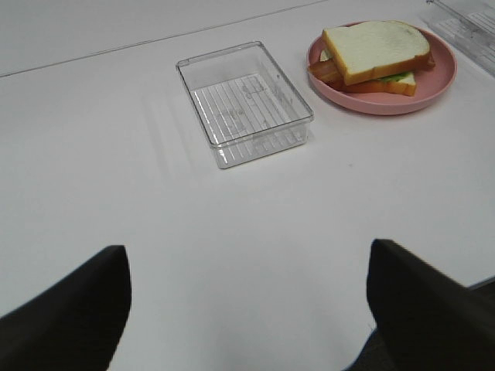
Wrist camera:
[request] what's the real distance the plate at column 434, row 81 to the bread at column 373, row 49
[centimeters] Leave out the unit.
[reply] 10.1
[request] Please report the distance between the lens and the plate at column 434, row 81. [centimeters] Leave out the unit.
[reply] 54.8
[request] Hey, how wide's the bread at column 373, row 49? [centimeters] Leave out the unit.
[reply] 13.1
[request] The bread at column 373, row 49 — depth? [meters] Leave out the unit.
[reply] 0.531
